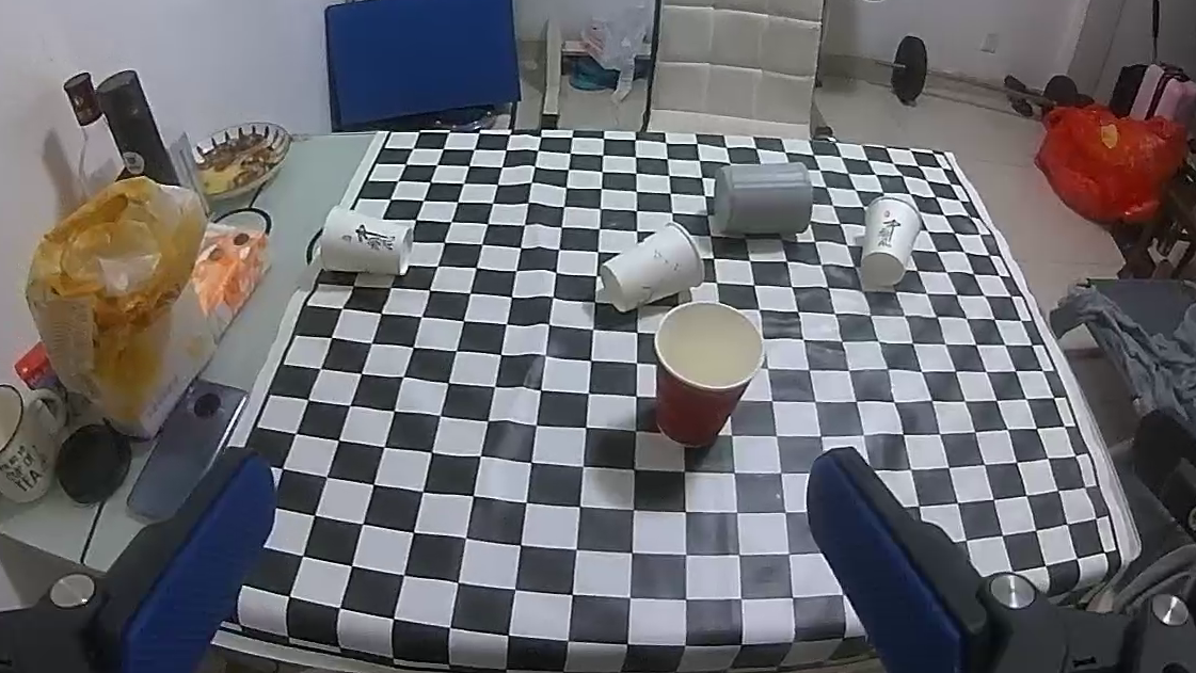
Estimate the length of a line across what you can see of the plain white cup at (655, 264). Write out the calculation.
Physical span ≈ 10.3 cm
Endpoints: (601, 285), (698, 249)
Span in pixels = sqrt((698 - 601)^2 + (285 - 249)^2) = 103 px
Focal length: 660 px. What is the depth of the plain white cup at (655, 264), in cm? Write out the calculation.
Distance from the camera = focal length * physical span / span in pixels = 660 * 10.3 / 103 = 66.0 cm
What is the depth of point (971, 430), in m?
0.527
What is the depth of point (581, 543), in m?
0.481
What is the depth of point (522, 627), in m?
0.429
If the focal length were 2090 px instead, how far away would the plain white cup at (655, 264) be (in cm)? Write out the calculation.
Distance from the camera = focal length * physical span / span in pixels = 2090 * 10.3 / 103 = 209.0 cm
